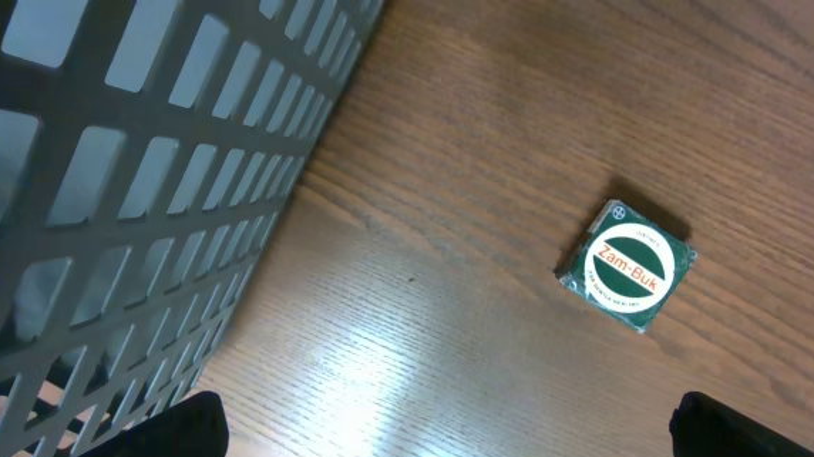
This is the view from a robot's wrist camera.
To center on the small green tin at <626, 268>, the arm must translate right.
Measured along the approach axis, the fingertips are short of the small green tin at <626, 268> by 18 centimetres.
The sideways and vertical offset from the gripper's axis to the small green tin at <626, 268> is 11 centimetres right and 6 centimetres down.
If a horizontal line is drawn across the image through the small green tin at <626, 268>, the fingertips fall below it.
